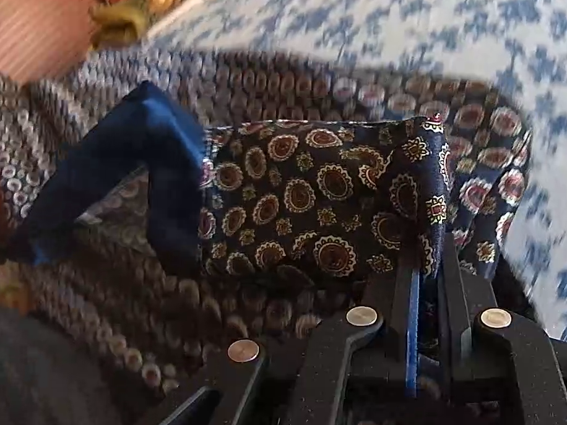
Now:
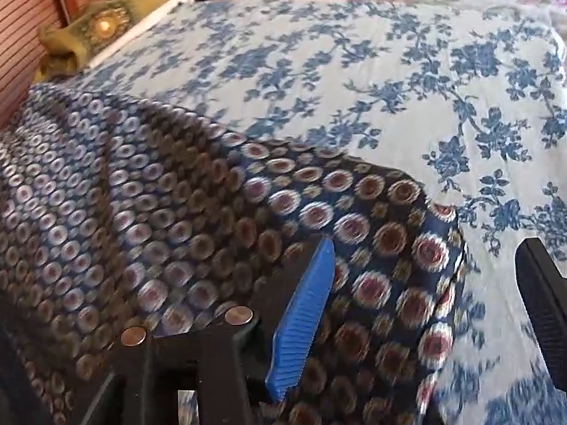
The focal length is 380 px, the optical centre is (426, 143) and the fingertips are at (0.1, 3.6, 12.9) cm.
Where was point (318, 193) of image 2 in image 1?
[401, 92]
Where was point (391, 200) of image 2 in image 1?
[468, 92]
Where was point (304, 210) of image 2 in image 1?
[390, 100]
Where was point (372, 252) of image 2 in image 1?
[454, 126]
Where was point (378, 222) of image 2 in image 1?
[458, 106]
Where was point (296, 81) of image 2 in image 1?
[361, 31]
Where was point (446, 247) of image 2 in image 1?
[518, 119]
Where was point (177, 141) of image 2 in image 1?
[260, 73]
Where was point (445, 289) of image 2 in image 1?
[519, 149]
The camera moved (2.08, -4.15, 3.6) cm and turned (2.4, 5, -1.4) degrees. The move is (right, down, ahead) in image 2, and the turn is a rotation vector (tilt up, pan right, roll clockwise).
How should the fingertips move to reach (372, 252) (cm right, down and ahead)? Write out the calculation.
In image 1: (454, 126)
Lens distortion: small
Without the rotation = (454, 126) rotated by (-2.4, -5, 1.4) degrees = (421, 142)
Shift in y = 142 - 252 = -110 px
Pixels from centre = 142 - 143 = -1 px
Depth = (focal length · move down - pixels from centre · move ahead) / shift = (380 · (-4.15) - (-1) · 3.6) / (-110) = (-1577 - (-3.6)) / (-110) = -1573.4 / (-110) = 14.3 cm
Right of the camera ≈ -2.1 cm
Down from the camera ≈ 4.3 cm
From the fingertips = (right, down, depth) - fingertips = (-2.1, 4.3, 14.3) - (0.1, 3.6, 12.9) = (-2.2, 0.7, 1.4) cm
Between the fingers? maybe
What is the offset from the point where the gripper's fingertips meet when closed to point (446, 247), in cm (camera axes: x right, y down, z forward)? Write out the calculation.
In image 1: (518, 119)
Lens distortion: small
Without the rotation = (518, 119) rotated by (-2.4, -5, 1.4) degrees = (484, 137)
Shift in y = 137 - 247 = -110 px
Pixels from centre = 137 - 143 = -6 px
Depth = (focal length · move down - pixels from centre · move ahead) / shift = (380 · (-4.15) - (-6) · 3.6) / (-110) = (-1577 - (-21.6)) / (-110) = -1555.4 / (-110) = 14.1 cm
Right of the camera = (x - centre x) · depth / focal length = (446 - 426) · 14.1 / 380 = 0.7 cm
Down from the camera = (y - centre y) · depth / focal length = (247 - 143) · 14.1 / 380 = 3.9 cm
From the fingertips = (right, down, depth) - fingertips = (0.7, 3.9, 14.1) - (0.1, 3.6, 12.9) = (0.6, 0.3, 1.2) cm
Between the fingers? maybe
